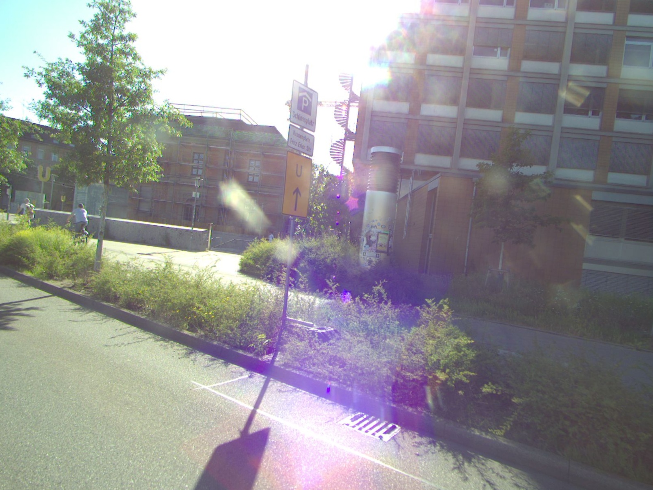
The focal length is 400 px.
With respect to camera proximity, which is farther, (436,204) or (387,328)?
(436,204)

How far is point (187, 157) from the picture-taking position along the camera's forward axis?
146 feet

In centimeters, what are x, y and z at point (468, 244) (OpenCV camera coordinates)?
(629, -1, 1774)

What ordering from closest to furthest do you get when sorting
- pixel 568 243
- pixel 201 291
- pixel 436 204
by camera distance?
pixel 201 291 → pixel 568 243 → pixel 436 204

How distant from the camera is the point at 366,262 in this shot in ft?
38.5

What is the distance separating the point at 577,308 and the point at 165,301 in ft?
31.4

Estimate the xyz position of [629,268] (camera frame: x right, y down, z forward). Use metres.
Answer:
(12.81, 0.97, 16.77)

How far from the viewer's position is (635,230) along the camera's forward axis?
19.3 m

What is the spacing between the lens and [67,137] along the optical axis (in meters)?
9.35

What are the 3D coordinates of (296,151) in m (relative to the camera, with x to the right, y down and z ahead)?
(-0.44, -1.32, 5.94)

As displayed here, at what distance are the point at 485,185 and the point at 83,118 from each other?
1106 centimetres

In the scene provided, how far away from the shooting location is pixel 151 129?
29.1ft

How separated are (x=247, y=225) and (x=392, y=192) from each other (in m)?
33.9

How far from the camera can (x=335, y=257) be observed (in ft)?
40.0

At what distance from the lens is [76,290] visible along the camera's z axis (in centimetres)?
813

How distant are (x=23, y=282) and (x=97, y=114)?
3926mm

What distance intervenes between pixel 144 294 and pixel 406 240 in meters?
20.2

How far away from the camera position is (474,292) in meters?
13.3

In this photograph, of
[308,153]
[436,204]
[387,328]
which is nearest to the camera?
[387,328]

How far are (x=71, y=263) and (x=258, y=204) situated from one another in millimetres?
34509

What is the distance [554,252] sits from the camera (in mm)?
17245

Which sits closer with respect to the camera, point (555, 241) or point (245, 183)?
point (555, 241)

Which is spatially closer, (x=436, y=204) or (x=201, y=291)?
(x=201, y=291)
